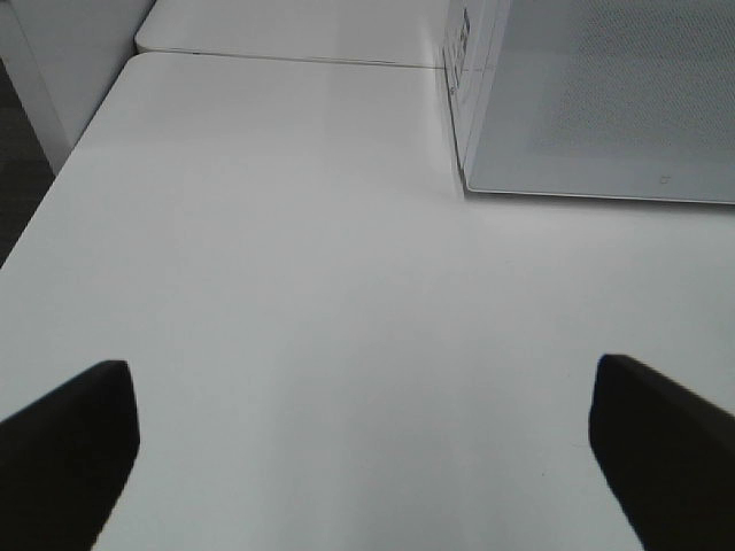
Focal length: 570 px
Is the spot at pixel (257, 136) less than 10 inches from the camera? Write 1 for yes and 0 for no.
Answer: 0
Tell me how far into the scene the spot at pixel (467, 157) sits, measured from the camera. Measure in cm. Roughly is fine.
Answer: 52 centimetres
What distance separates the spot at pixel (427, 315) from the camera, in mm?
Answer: 452 millimetres
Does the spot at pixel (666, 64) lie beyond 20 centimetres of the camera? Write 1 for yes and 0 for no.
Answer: 1
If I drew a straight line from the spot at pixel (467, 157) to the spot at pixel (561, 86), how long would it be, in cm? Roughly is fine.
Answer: 10 centimetres
